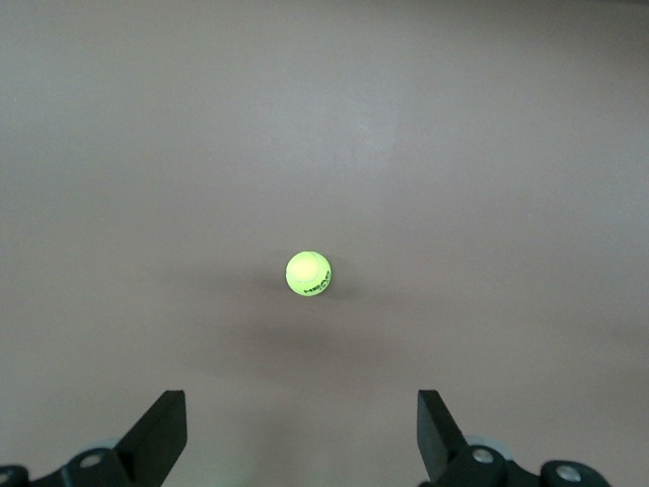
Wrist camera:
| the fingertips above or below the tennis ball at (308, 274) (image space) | below |
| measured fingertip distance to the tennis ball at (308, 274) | 398 mm |
